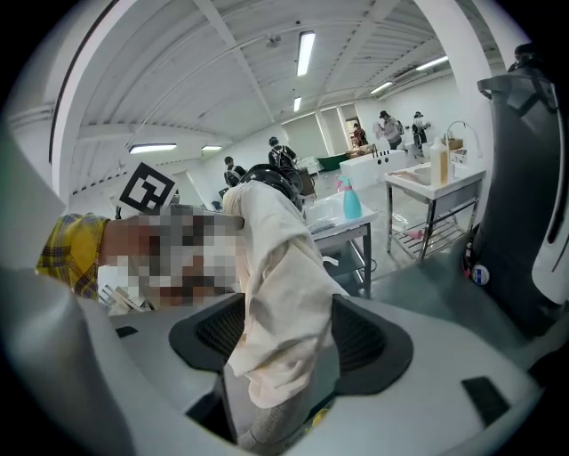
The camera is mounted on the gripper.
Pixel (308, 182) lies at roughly 301.6 centimetres from the camera.
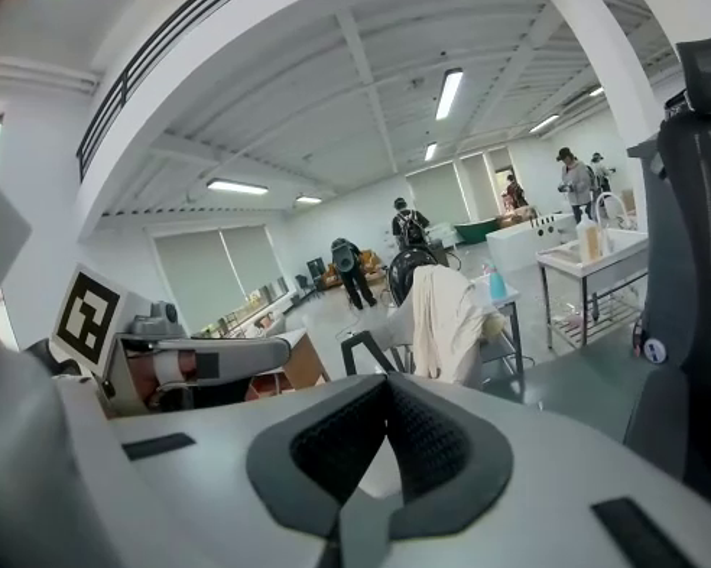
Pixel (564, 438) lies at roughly 4.1 centimetres from the camera.
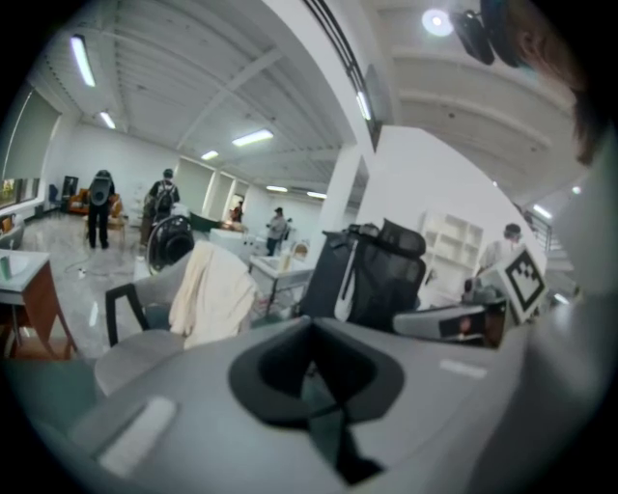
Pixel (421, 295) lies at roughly 190.6 centimetres from the camera.
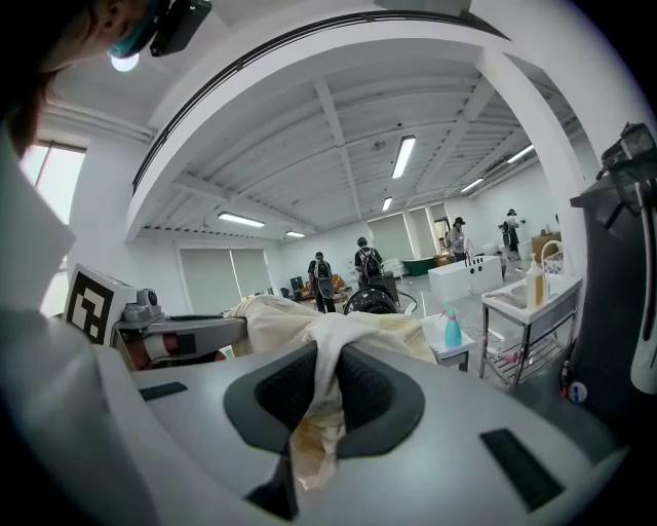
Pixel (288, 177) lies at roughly 239.0 centimetres from the camera.
